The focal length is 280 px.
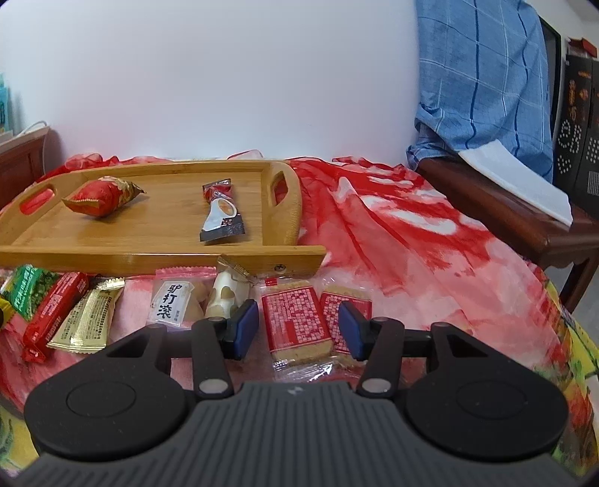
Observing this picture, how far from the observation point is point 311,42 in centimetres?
51.1

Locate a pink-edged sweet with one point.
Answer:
(172,304)

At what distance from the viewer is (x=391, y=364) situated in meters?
0.066

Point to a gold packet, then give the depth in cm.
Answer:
(88, 322), 13.4 cm

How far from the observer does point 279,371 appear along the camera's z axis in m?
0.136

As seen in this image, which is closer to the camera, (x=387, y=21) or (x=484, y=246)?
(x=484, y=246)

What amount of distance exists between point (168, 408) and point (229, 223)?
0.188 metres

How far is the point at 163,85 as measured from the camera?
0.517m

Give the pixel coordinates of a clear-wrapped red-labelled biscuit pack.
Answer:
(300, 322)

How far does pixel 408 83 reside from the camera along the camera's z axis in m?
0.572

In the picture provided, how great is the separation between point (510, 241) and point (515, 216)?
43 mm

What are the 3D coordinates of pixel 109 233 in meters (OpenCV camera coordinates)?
(-0.182, -0.005, 0.228)

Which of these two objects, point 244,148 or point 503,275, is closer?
point 503,275

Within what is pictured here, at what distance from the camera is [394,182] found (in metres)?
0.495

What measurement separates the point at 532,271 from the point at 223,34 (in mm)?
708

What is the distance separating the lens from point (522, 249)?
0.304 m

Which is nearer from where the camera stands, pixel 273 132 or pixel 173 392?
pixel 173 392

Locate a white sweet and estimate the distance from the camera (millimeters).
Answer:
(225, 296), 161 millimeters

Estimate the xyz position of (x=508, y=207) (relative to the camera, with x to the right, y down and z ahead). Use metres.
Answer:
(0.341, -0.051, 0.352)

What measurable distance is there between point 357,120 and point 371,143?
0.223ft

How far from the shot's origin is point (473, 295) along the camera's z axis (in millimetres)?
203
